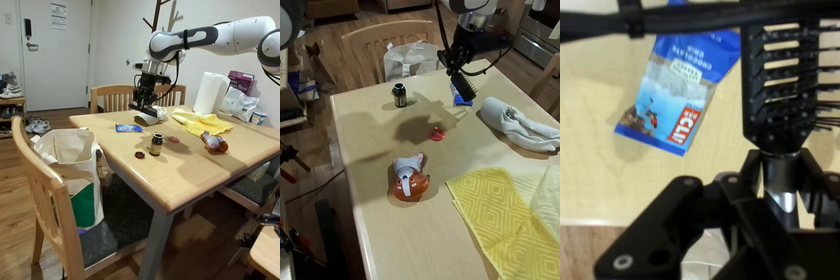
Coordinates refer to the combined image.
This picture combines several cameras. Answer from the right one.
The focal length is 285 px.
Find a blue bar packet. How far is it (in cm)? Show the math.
Location: (682, 93)
Opposite edges: (646, 68), (711, 98)
Span in the image = √((711 − 646)² + (98 − 68)²) = 72 px
Real span ≈ 6.6 cm
Depth = focal length × real span / span in the image = 285 × 6.6 / 72 = 26.1 cm
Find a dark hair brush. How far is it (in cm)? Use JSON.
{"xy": [777, 136], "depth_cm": 14.5}
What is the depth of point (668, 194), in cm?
11.4
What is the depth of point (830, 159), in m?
0.343
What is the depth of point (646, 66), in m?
0.264
